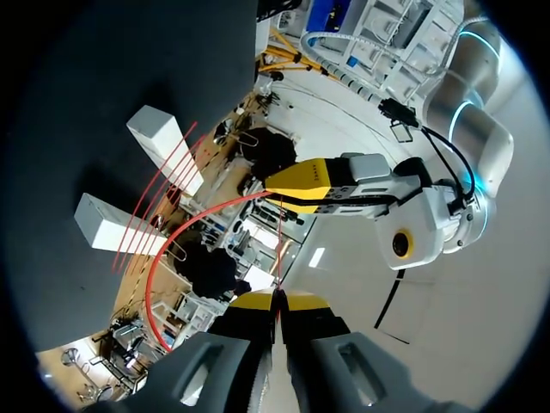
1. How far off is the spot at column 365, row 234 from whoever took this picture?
about 301.5 cm
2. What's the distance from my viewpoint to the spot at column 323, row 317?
about 6.6 cm
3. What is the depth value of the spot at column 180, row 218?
about 217.7 cm
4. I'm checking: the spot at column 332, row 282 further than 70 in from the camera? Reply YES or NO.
YES
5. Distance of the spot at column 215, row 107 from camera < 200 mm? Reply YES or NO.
NO
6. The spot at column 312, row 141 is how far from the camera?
about 314.6 cm
